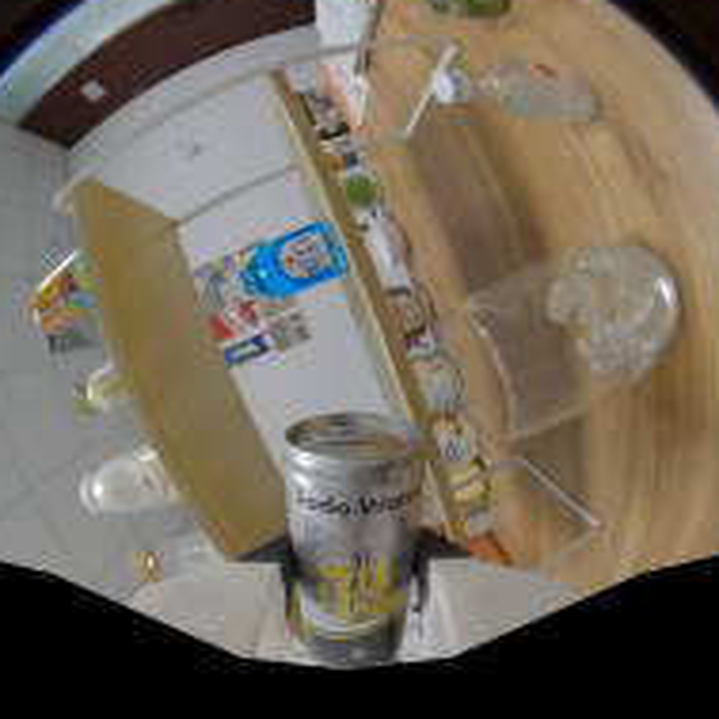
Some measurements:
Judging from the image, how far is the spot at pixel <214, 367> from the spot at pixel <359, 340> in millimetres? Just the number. 1723
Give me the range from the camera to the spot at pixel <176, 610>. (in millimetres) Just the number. 57
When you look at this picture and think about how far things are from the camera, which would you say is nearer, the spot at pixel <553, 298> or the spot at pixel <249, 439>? spot at pixel <553, 298>
